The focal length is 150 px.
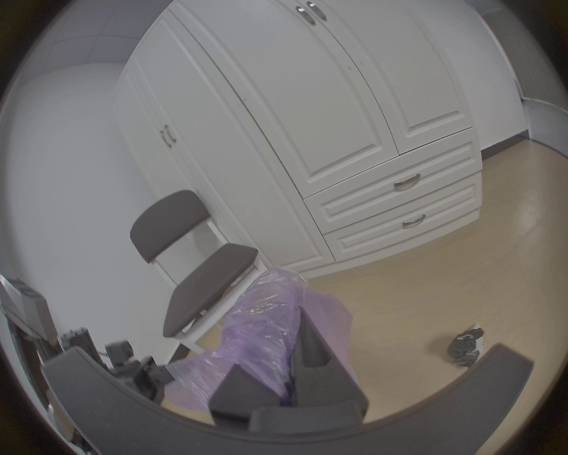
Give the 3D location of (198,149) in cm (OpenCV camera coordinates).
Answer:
(-37.9, -35.0, 58.3)

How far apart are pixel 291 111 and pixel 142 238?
802 millimetres

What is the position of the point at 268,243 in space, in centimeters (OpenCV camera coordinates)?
(-7.9, 7.9, 77.2)

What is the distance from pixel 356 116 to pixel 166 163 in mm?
894

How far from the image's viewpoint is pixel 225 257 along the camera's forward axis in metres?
0.545

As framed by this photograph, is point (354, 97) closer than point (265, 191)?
Yes

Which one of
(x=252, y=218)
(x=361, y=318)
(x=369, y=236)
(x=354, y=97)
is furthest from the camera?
(x=252, y=218)

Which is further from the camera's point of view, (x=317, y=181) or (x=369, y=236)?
(x=369, y=236)

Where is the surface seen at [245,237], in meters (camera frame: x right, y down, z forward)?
(-0.202, 0.050, 0.787)

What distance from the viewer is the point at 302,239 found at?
0.710 meters

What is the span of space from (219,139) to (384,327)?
0.947m

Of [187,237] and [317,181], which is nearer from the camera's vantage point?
[317,181]

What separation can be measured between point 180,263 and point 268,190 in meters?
0.917

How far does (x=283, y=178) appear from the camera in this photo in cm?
57.8

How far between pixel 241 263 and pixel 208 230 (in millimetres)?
495

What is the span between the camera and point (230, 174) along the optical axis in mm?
619

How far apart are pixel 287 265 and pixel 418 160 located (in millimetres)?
761

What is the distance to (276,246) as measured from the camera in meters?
0.768

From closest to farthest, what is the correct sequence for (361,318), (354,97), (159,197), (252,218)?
(354,97)
(361,318)
(252,218)
(159,197)

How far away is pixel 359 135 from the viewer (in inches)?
17.17

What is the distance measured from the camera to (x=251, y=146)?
538 mm

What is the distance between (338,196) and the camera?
22.09 inches

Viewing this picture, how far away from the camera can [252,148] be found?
1.775 ft
